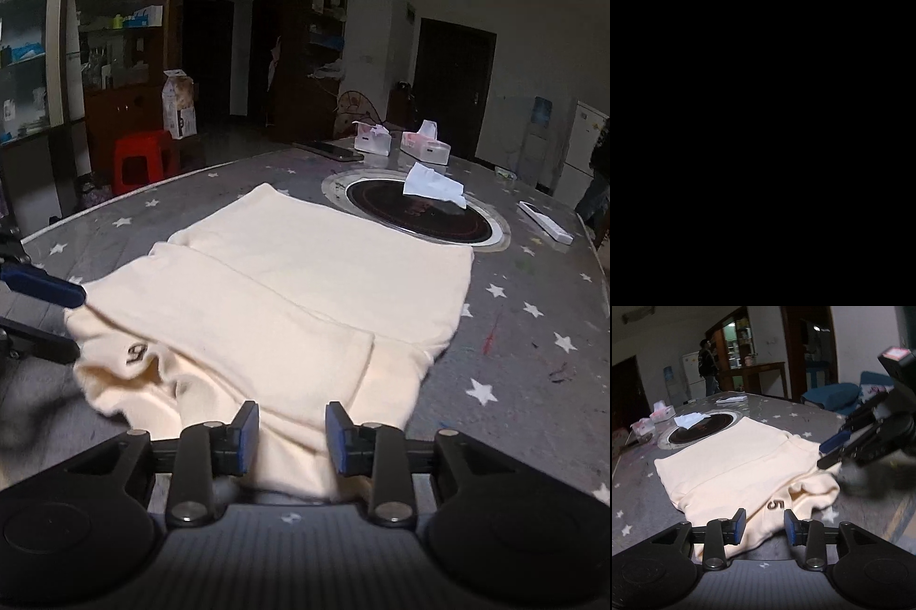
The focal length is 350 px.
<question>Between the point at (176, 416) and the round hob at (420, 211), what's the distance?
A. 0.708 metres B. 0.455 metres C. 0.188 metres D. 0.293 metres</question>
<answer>B</answer>
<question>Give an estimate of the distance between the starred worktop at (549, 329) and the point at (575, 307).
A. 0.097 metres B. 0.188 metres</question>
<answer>A</answer>
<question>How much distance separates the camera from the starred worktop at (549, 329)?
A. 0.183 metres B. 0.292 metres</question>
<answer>B</answer>
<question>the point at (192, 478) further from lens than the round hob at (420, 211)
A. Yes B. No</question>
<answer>B</answer>
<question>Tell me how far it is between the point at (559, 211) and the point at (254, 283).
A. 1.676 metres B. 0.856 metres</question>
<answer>B</answer>
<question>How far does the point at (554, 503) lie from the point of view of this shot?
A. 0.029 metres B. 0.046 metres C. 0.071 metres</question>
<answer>B</answer>
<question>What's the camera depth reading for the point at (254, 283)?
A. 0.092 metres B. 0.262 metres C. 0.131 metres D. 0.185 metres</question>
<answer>B</answer>
